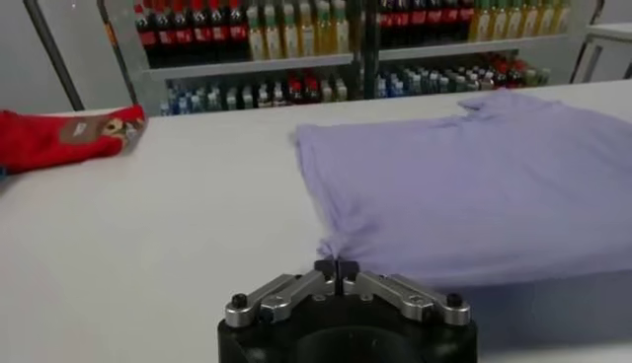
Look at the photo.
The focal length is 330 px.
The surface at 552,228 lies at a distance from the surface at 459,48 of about 1.3 m.
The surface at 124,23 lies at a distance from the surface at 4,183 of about 1.0 m.
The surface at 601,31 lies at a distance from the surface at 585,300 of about 1.5 m.
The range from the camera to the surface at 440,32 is 1.4 m.
